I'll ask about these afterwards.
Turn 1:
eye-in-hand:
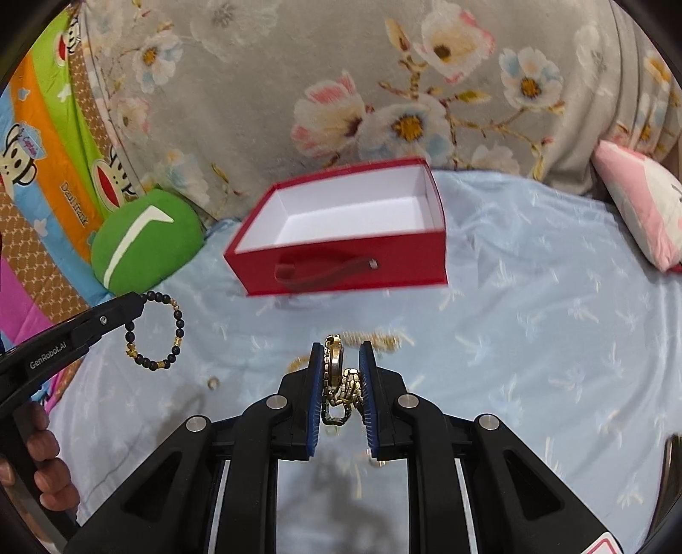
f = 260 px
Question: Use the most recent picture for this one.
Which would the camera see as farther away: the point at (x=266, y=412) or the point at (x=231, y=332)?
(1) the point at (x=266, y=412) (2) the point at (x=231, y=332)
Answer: (2) the point at (x=231, y=332)

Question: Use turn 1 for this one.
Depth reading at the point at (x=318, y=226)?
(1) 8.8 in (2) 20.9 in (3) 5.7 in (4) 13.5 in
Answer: (2) 20.9 in

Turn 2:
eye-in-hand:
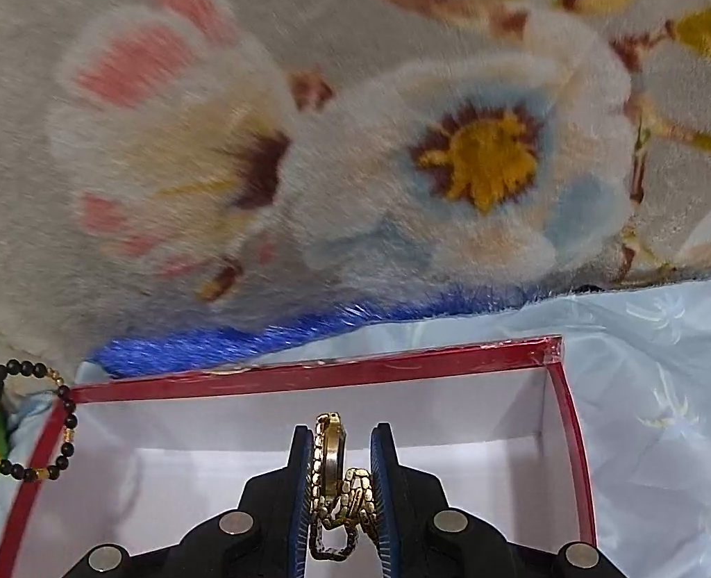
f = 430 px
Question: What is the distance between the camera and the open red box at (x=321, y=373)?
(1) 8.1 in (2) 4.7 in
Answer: (1) 8.1 in

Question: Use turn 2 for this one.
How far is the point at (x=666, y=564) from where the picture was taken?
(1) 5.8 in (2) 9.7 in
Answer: (1) 5.8 in

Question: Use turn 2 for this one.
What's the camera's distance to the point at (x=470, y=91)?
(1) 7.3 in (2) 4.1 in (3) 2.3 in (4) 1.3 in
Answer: (1) 7.3 in

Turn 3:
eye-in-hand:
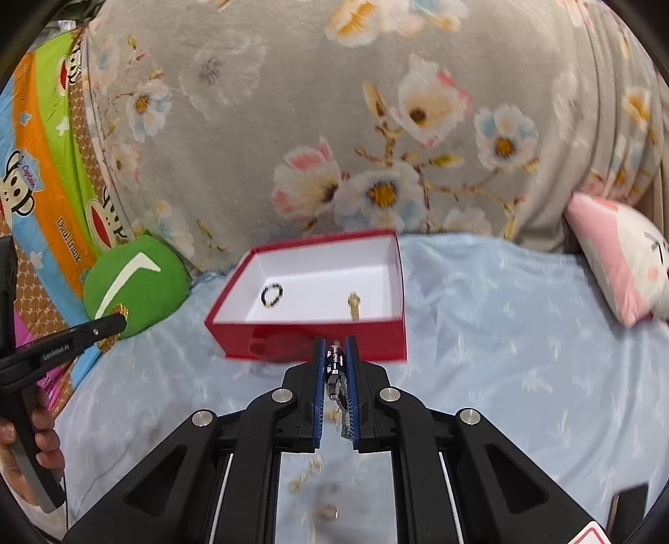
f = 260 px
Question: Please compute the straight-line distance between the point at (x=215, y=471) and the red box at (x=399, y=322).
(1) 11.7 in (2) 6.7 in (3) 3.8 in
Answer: (1) 11.7 in

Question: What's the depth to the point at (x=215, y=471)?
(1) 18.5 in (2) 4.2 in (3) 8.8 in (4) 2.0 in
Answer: (4) 2.0 in

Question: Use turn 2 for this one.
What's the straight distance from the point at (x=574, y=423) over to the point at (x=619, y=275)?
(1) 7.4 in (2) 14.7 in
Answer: (1) 7.4 in

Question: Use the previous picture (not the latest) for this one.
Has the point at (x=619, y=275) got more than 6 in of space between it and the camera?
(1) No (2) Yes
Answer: (2) Yes

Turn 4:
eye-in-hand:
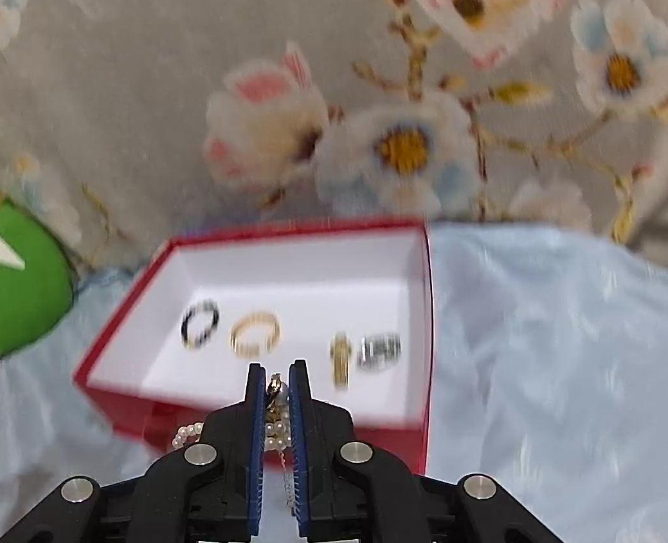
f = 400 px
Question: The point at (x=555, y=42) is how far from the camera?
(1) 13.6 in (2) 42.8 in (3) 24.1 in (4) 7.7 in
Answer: (1) 13.6 in

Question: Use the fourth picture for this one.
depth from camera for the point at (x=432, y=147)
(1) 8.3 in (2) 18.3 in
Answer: (2) 18.3 in

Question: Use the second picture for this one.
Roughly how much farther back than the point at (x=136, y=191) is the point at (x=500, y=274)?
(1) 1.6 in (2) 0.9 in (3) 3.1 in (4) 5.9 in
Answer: (1) 1.6 in

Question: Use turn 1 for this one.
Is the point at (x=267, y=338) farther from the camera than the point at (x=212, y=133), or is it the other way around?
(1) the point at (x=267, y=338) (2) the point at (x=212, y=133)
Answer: (2) the point at (x=212, y=133)

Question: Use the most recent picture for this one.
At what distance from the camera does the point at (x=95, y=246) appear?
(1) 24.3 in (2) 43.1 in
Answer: (1) 24.3 in

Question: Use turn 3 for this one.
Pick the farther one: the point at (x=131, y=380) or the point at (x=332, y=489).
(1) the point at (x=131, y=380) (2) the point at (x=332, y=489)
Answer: (1) the point at (x=131, y=380)

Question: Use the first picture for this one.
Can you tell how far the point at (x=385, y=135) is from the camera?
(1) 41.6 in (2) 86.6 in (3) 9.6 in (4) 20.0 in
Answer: (4) 20.0 in

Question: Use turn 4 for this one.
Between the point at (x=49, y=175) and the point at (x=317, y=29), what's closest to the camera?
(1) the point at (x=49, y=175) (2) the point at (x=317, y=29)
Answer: (2) the point at (x=317, y=29)

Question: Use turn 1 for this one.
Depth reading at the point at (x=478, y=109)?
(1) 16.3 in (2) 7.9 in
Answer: (1) 16.3 in

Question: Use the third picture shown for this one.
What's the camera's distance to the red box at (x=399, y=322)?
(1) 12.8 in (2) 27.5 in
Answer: (1) 12.8 in

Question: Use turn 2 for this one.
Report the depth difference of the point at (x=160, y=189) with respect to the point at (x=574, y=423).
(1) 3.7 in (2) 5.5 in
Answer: (1) 3.7 in

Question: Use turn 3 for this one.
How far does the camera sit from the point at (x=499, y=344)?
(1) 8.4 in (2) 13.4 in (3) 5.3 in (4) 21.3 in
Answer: (2) 13.4 in

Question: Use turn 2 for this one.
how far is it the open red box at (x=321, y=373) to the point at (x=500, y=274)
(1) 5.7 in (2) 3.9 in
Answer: (1) 5.7 in

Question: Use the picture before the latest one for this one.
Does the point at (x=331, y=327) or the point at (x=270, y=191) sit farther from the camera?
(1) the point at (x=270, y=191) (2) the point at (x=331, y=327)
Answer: (1) the point at (x=270, y=191)

